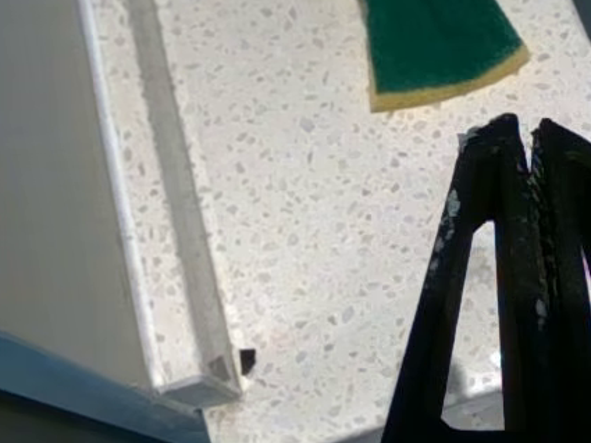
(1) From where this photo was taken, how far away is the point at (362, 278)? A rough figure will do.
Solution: 29 cm
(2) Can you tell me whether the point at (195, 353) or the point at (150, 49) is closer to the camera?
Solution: The point at (195, 353)
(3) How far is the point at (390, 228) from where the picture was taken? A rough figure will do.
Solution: 29 cm
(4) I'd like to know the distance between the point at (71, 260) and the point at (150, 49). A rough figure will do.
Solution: 11 cm
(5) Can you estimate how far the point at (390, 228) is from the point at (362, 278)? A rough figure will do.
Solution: 2 cm
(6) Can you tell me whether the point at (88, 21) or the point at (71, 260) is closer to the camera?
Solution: The point at (71, 260)
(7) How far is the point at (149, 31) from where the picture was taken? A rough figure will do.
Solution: 32 cm
